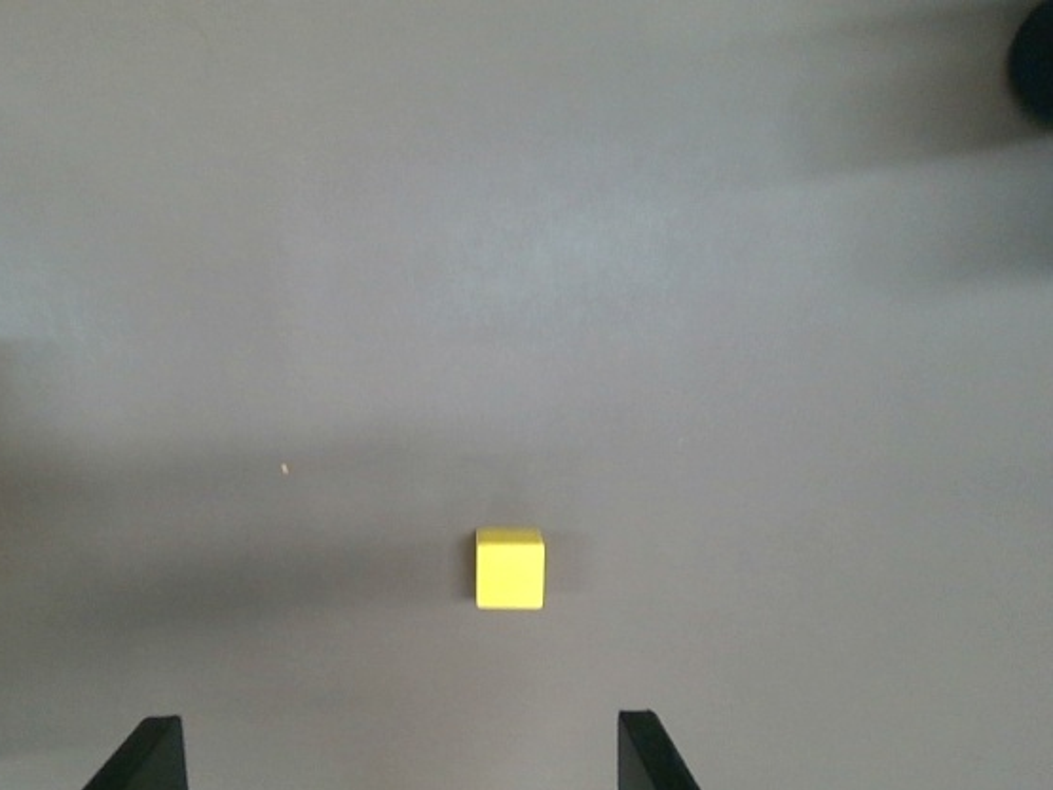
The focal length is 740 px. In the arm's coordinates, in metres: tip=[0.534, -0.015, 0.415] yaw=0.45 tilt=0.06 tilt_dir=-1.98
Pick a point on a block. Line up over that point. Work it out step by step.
Block: at (509, 568)
Going straight down, the gripper lands at: (454, 453)
Offset right in the picture ≈ 0.040 m
Offset up in the picture ≈ -0.078 m
Picture right, in the arm's axes = (cos(yaw), sin(yaw)) = (cos(0.45), sin(0.45)) = (0.900, 0.435)
Picture up, in the arm's axes = (-sin(yaw), cos(yaw)) = (-0.435, 0.900)
Move = offset right * picture right + offset up * picture up = 0.040 * (0.900, 0.435) + (-0.078) * (-0.435, 0.900) = (0.070, -0.053) m
Goal = tip + move = (0.534, -0.015) + (0.070, -0.053) = (0.604, -0.068) m
Length of the move = sqrt(0.070^2 + (-0.053)^2) = 0.088 m
Already lined up (within 0.02 m)? 0.088 >= 0.02, so no
